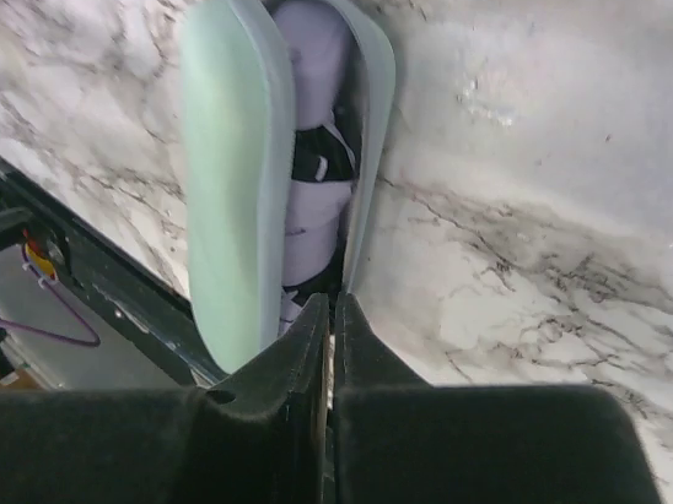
The spot at column 267, row 210 sits 167 mm from the camera.
The spot at column 458, row 152 sits 186 mm from the camera.
From the viewpoint of this photo, the spot at column 246, row 271 is 188 mm away.
Measured from the camera, the spot at column 39, row 164 is 460 mm away.
The depth at the spot at column 224, row 227 is 179 mm.
